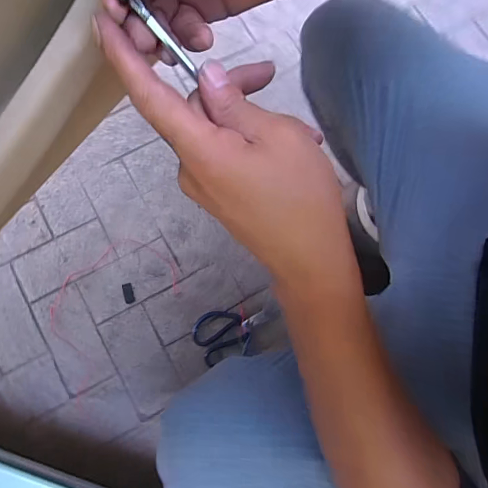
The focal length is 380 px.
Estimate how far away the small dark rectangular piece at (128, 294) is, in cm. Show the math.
Endpoints: (126, 283), (131, 304)
Real size ≈ 4.3 cm
Size in pixels = √((131 − 126)² + (304 − 283)²) = 22 px
Distance from the camera = focal length × real size / size in pixels = 380 × 4.3 / 22 = 74.3 cm
